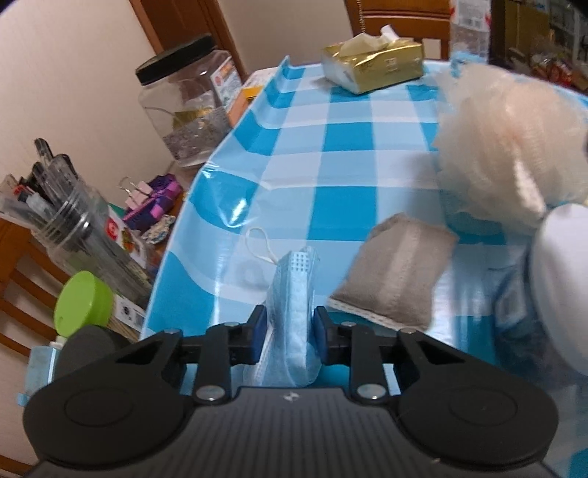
Where along the depth axis is the spot at (x=258, y=325), counting from the camera?
around 11.7 cm

hey which is further back, the spot at (x=227, y=445) or the spot at (x=361, y=168)
the spot at (x=361, y=168)

What's the depth of the spot at (x=287, y=352) in this frame?
around 11.7 cm

How far would I have to move to get from the spot at (x=287, y=352) to the spot at (x=127, y=277) in a straight line?
around 14.9 cm

How far is the spot at (x=200, y=55) from me, looking through this camera?
around 20.8 cm

Estimate depth: the spot at (x=127, y=277).
around 18.9 cm

Along the viewing direction, how far away is the spot at (x=251, y=253)?
around 21.6 cm

